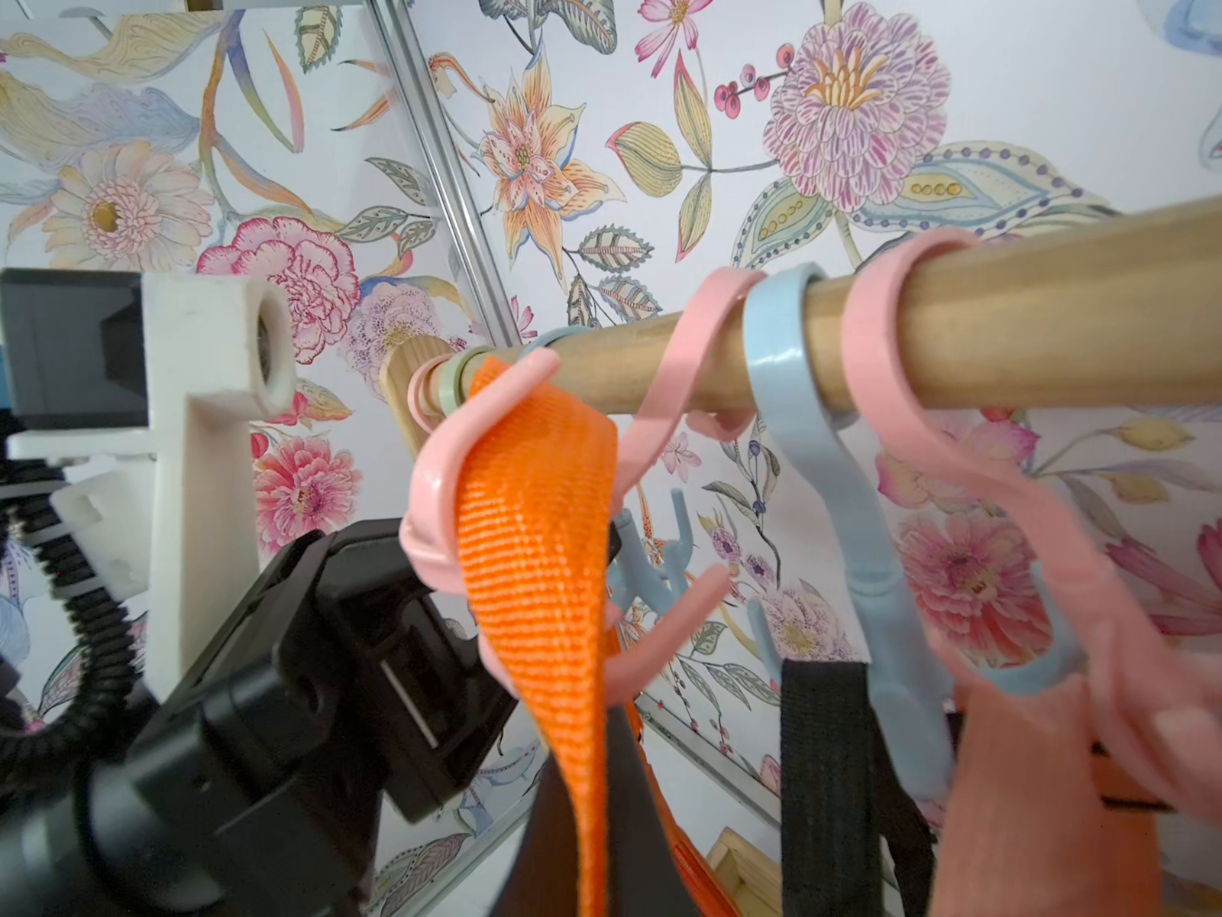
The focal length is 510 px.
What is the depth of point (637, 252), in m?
0.465
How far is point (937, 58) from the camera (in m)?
0.251
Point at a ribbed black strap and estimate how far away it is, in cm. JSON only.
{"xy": [829, 724], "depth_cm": 15.9}
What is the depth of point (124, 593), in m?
0.115
